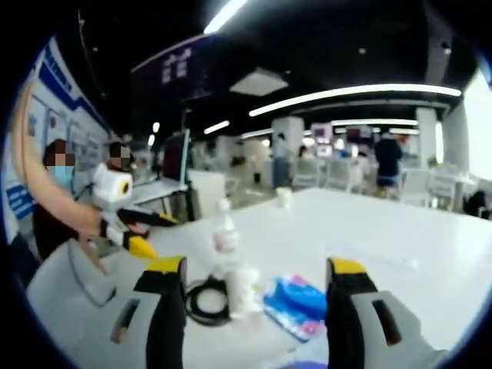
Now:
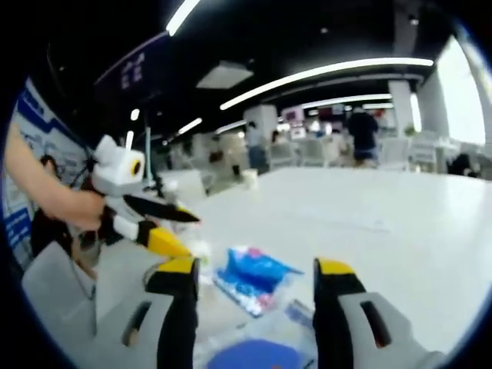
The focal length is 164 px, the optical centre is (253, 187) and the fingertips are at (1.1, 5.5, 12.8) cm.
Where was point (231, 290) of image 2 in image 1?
[279, 317]
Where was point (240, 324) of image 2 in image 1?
[290, 348]
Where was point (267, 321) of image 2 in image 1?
[313, 345]
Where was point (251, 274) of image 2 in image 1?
[298, 302]
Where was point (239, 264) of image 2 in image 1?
[286, 292]
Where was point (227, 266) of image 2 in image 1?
[274, 293]
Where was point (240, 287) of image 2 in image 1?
[287, 315]
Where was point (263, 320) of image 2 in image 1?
[310, 344]
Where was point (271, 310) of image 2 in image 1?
[317, 335]
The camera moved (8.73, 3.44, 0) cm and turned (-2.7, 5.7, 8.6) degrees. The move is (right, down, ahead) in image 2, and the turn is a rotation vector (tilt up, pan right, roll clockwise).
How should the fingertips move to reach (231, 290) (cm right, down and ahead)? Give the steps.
Same point in image 1: (279, 317)
Lens distortion: too large to triangulate
Depth ~ 22.2 cm
Right of the camera ~ -3.5 cm
Down from the camera ~ 16.5 cm
From the fingertips = (right, down, depth) - fingertips = (-3.5, 16.5, 22.2) - (1.1, 5.5, 12.8) = (-4.6, 11.0, 9.4) cm
Between the fingers? no
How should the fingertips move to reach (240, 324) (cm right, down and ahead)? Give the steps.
Same point in image 1: (290, 348)
Lens distortion: too large to triangulate
Depth ~ 16.5 cm
Right of the camera ~ -1.9 cm
Down from the camera ~ 18.8 cm
From the fingertips = (right, down, depth) - fingertips = (-1.9, 18.8, 16.5) - (1.1, 5.5, 12.8) = (-3.0, 13.3, 3.7) cm
Between the fingers? no
